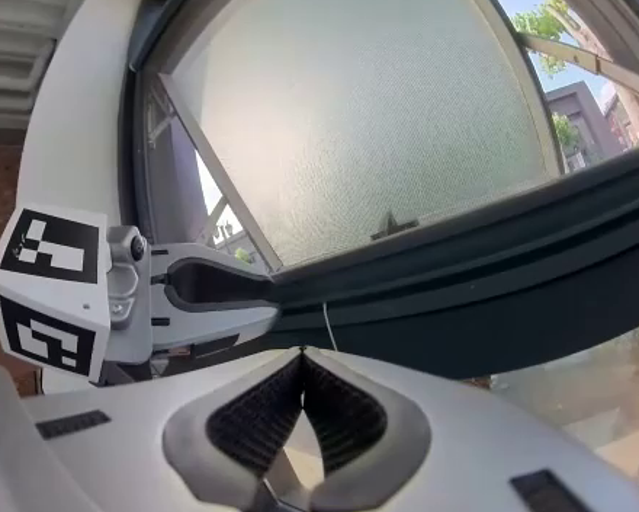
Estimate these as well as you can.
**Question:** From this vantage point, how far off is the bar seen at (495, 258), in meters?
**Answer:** 0.12 meters

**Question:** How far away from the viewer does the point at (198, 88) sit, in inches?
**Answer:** 20 inches

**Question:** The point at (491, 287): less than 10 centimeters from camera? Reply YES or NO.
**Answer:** NO

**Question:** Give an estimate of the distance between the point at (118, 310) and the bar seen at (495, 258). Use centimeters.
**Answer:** 23 centimeters

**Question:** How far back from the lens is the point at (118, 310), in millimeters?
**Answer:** 95 millimeters

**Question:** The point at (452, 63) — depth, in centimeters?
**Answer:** 31 centimeters

